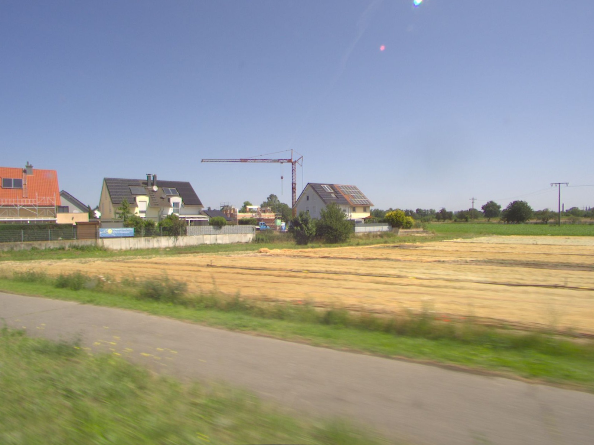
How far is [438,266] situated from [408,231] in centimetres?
5860

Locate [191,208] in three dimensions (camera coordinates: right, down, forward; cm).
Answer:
(-1810, -233, 6149)

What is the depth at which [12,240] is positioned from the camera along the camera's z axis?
37.7 meters

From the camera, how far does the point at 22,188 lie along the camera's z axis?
4690cm

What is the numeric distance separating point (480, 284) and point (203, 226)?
52010 mm

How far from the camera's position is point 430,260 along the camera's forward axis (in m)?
28.4

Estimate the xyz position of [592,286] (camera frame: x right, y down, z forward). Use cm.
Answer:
(1165, 247, 1515)

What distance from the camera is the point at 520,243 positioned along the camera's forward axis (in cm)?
5365

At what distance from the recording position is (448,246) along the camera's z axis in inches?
1975

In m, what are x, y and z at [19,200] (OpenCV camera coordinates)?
(-36.09, -2.81, 45.23)

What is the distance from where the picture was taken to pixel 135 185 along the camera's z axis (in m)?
59.6

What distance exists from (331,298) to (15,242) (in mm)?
41048

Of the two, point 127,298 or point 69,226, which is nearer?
point 127,298

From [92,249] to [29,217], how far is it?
11.5 metres

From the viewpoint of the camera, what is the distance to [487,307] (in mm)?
10254

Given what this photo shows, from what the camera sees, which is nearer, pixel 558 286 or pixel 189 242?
pixel 558 286

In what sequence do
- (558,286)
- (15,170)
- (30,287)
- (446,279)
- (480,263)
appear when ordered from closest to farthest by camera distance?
(30,287)
(558,286)
(446,279)
(480,263)
(15,170)

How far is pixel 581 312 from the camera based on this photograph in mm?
9651

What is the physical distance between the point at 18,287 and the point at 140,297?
16.4 ft

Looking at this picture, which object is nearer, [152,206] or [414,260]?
[414,260]

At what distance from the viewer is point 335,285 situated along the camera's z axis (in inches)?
581

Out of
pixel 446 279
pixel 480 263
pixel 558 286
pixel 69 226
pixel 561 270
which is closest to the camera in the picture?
pixel 558 286

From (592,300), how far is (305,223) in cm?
4247
